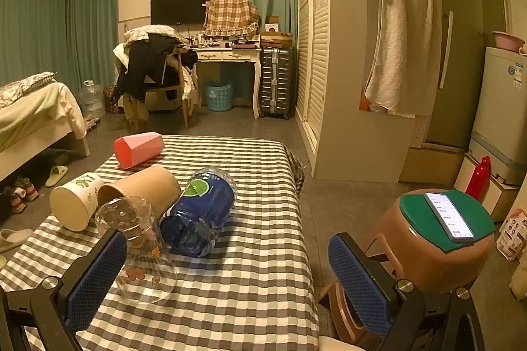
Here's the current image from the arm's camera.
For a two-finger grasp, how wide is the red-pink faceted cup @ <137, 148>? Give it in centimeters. approx. 5.9 centimeters
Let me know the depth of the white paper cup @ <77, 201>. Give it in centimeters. approx. 27.9 centimeters
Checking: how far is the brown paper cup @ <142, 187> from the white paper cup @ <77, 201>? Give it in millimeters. approx. 104 millimeters
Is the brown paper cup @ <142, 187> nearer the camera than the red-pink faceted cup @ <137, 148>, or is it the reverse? the brown paper cup
